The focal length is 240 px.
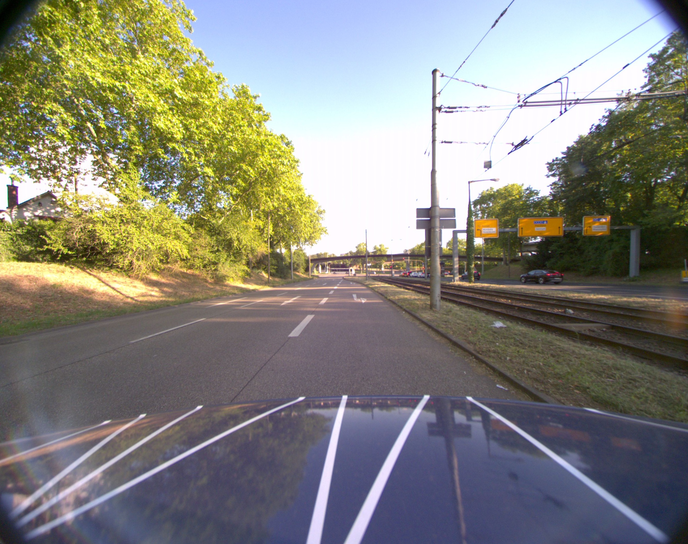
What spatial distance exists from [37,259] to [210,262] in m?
12.5

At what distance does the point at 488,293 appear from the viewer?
16.9m

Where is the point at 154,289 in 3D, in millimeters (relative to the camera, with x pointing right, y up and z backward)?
(-12425, -958, -15700)

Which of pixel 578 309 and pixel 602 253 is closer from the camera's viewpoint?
pixel 578 309

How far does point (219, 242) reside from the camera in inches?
988

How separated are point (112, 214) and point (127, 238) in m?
1.46

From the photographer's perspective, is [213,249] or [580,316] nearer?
[580,316]

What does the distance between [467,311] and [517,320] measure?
176 cm

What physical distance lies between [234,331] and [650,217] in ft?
125

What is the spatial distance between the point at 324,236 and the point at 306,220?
30.3 metres

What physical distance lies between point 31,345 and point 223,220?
21230mm

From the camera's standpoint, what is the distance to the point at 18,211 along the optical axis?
20.5 metres

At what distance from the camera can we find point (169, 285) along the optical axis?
1722cm

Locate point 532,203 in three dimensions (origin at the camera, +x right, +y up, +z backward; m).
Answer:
(29.11, 10.99, -37.57)

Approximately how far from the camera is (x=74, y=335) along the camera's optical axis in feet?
24.3

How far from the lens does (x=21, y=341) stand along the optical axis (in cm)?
666

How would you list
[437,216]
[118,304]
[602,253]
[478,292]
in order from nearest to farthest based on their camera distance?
[437,216] < [118,304] < [478,292] < [602,253]

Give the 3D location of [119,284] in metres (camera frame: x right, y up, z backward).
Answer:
(-13.55, -0.55, -14.47)

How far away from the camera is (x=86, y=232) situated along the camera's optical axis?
13084 millimetres

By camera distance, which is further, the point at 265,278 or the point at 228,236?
the point at 265,278

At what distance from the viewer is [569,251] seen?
35.5 m

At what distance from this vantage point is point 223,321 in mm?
8994

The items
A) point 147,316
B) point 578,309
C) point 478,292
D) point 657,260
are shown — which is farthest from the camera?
point 657,260
